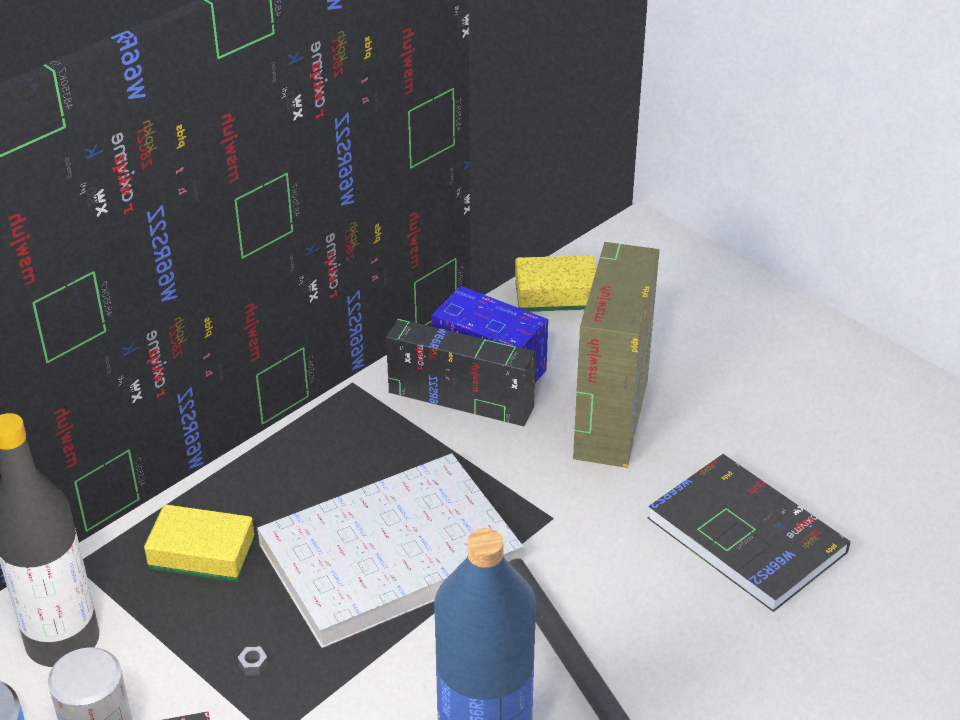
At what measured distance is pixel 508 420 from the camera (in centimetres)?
190.8

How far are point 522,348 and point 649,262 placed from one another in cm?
18.0

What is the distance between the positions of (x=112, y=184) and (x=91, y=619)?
0.631 metres

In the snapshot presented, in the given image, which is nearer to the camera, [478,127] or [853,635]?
[853,635]

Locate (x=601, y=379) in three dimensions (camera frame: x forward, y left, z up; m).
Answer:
(1.775, -0.133, -0.021)

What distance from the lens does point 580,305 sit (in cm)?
206.5

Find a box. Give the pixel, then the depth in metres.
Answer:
(461, 372), 1.885 metres

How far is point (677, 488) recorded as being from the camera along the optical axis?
1802 millimetres

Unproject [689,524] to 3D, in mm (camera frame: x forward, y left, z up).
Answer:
(1761, -228, -179)

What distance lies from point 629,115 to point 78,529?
5.756ft

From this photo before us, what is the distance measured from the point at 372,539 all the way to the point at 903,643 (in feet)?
1.844

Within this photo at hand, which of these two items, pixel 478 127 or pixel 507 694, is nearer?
pixel 507 694

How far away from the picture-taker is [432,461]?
1.820 meters

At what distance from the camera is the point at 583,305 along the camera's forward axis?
2066mm

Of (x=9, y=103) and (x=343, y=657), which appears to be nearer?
(x=343, y=657)

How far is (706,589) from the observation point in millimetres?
1716

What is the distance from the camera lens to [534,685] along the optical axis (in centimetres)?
162.2

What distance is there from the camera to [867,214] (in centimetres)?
195.5
